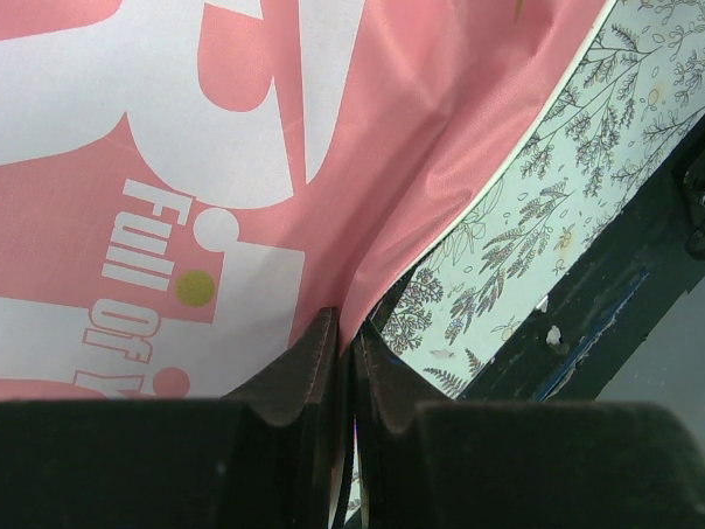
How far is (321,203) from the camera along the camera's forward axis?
0.138 metres

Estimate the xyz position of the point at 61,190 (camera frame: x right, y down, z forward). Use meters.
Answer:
(-0.078, -0.020, 0.122)

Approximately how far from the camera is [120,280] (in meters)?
0.133

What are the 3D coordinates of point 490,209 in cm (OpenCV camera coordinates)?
(6.9, -2.8, 23.0)

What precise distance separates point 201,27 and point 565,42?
0.095 meters

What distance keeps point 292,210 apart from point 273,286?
26 mm

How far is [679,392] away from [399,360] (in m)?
0.429

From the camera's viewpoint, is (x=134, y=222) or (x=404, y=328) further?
(x=404, y=328)

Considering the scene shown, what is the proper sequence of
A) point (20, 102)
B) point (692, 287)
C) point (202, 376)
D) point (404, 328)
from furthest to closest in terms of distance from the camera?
1. point (692, 287)
2. point (404, 328)
3. point (202, 376)
4. point (20, 102)

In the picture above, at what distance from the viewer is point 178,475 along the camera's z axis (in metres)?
0.030

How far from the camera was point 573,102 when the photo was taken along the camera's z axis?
0.768 feet

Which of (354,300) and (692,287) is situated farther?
(692,287)

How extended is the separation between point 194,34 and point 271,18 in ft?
0.070

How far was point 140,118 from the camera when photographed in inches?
4.79

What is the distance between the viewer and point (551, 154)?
0.783 ft

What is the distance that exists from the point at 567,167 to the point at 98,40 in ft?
0.737

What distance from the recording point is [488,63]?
0.122 meters

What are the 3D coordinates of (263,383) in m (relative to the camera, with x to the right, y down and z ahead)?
(-0.017, 0.023, 0.086)

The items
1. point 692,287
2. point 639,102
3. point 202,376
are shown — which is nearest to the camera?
point 202,376

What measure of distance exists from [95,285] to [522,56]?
13.4cm

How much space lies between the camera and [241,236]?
139 mm

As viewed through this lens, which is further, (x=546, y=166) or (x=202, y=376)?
(x=546, y=166)

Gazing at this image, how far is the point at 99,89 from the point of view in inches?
4.62
